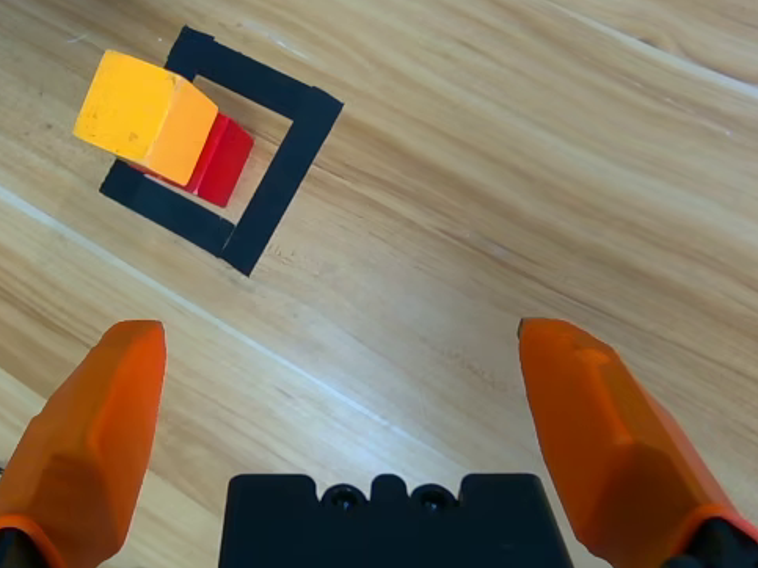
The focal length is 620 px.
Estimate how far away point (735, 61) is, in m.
0.278
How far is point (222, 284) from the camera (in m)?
0.328
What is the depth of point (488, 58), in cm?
30.1
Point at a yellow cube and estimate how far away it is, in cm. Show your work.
Location: (142, 113)
Edge pixels: (89, 90), (204, 141)
Size in pixels = √((204 - 89)² + (141 - 90)²) = 126 px
Physical size ≈ 5.3 cm
Distance from the camera = focal length · physical size / size in pixels = 620 · 5.3 / 126 = 26.1 cm
